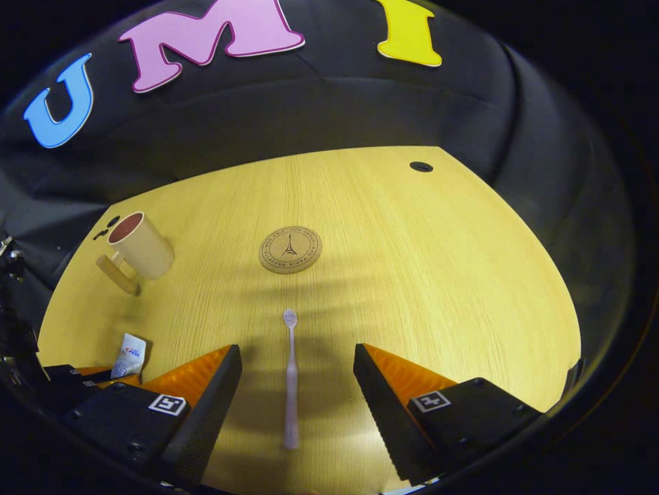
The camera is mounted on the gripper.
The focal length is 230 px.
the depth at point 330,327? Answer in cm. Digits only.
23.3

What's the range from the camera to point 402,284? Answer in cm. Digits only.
26.5

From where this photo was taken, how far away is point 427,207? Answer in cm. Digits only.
36.4

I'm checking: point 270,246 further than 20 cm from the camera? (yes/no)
Yes.

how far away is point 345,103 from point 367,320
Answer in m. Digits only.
0.490

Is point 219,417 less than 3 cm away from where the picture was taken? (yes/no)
No.

